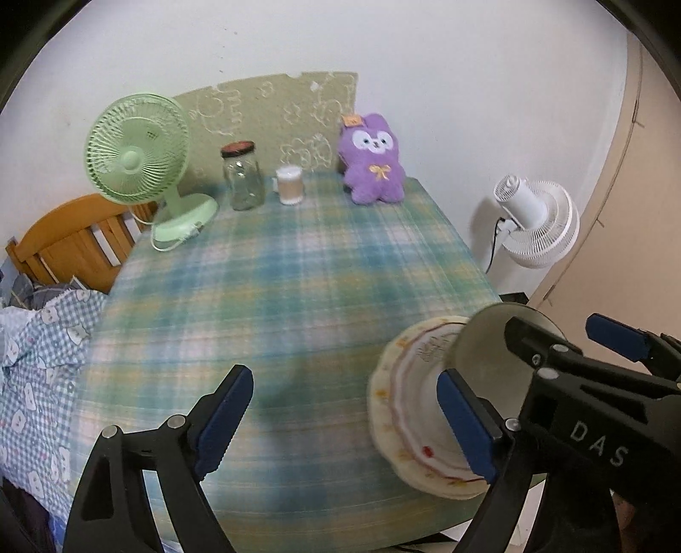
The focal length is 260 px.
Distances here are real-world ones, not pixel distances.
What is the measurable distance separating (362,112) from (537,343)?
61.2 centimetres

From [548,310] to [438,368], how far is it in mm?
1230

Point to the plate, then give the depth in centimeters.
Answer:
[404, 409], 22.5 centimeters

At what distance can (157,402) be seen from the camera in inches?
9.92

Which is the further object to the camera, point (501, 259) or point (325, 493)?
point (501, 259)

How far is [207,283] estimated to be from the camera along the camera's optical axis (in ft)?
1.249

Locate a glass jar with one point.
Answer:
(243, 179)

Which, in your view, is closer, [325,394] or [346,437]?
[346,437]

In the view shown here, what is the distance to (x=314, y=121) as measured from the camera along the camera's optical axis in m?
0.506

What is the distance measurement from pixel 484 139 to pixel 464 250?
16.42 inches

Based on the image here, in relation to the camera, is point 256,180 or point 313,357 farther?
point 256,180

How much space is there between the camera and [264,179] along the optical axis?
1.948 ft

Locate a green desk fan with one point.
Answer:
(136,153)

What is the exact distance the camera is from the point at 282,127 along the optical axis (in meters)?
0.505

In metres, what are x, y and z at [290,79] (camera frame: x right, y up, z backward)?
(-0.115, 0.472, -0.415)

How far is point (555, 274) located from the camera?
97.8cm

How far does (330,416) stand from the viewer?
0.264m

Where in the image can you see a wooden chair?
(72, 243)

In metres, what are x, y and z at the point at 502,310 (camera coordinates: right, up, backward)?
(0.132, -0.011, -0.190)

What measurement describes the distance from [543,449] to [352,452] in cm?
22.5

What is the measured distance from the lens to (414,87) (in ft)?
1.494

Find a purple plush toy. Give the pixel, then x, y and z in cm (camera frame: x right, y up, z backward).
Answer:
(373, 162), at (6.1, 27.8, -48.7)

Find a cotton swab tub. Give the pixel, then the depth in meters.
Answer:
(290, 185), 0.492 meters
